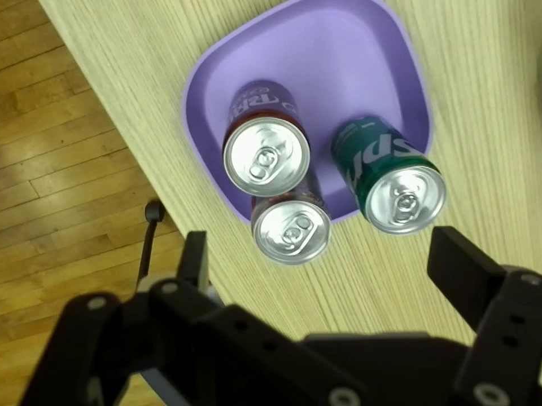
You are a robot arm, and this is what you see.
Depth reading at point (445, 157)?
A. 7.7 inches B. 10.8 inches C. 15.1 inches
C.
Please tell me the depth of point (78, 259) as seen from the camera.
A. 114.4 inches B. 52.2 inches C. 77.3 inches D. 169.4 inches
B.
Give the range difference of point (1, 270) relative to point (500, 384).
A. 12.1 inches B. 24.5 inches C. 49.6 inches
C.
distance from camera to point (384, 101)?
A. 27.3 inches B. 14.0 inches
B.
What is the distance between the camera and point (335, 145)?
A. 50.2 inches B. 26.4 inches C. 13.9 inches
C.
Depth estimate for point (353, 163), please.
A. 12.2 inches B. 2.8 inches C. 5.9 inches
A.
